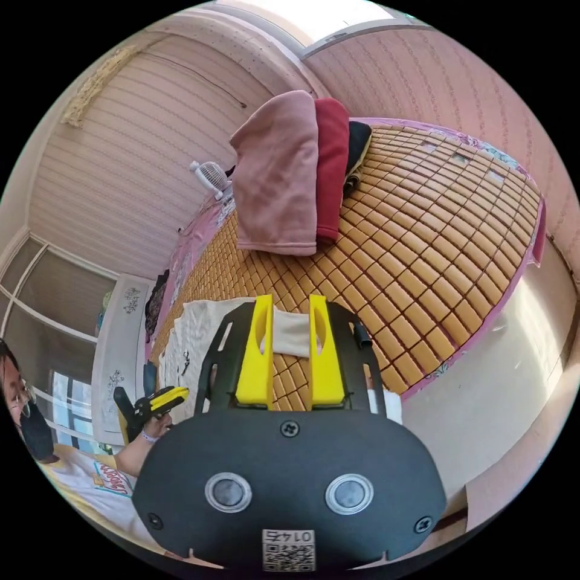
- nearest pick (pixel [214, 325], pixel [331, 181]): Pixel [331, 181].
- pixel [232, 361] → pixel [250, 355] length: 0.009 m.
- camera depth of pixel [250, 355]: 0.075 m.
